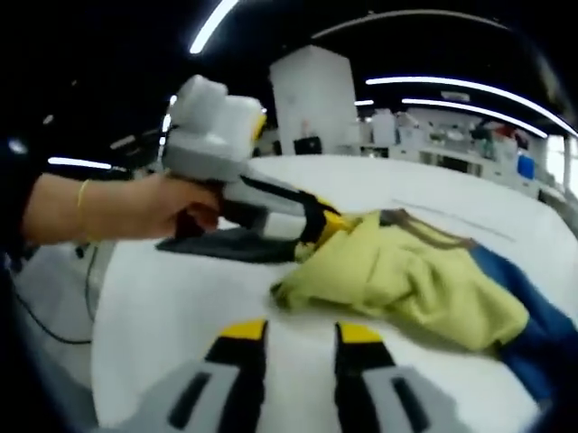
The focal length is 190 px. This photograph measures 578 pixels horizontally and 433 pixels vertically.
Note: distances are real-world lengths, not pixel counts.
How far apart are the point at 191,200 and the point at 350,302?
0.475 feet

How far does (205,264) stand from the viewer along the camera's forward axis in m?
0.239

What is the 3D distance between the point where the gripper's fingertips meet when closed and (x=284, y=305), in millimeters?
43

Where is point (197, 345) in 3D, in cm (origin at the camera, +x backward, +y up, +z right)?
(-12.7, -9.6, -8.6)

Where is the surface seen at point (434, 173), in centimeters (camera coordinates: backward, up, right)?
(-56.4, 23.5, 53.6)

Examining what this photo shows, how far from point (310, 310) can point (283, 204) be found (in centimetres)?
9.3

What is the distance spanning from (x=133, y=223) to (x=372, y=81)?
18.460 feet

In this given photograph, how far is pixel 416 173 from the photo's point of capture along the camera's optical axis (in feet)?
1.854

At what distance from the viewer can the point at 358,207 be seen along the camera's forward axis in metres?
0.341

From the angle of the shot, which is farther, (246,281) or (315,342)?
(246,281)

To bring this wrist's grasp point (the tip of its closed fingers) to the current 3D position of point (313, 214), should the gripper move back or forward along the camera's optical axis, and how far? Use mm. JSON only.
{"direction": "forward", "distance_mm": 25}

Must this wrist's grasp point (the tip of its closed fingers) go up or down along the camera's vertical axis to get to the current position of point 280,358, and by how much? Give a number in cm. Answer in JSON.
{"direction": "down", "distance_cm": 3.5}

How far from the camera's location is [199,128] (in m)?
0.096

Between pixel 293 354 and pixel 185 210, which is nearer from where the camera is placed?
pixel 293 354

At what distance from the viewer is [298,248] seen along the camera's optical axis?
0.226m

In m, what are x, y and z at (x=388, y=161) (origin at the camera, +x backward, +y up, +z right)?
(-0.798, 0.353, 0.450)

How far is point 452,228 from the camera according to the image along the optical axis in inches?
9.15

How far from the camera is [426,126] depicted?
165.70 inches

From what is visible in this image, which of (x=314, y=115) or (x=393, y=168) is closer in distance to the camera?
(x=393, y=168)

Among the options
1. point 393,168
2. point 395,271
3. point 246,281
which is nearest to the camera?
point 395,271

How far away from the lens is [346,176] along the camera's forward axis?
1.917 feet

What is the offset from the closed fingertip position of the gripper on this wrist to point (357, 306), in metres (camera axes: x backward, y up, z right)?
(-0.007, -0.001, 0.036)

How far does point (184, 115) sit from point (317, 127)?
9.388ft

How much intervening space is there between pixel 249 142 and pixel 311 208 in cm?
7.2

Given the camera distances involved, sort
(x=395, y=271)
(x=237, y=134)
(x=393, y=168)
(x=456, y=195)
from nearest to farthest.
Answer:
(x=237, y=134), (x=395, y=271), (x=456, y=195), (x=393, y=168)

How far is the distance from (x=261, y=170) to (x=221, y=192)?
0.854 meters

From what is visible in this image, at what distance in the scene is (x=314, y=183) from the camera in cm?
53.3
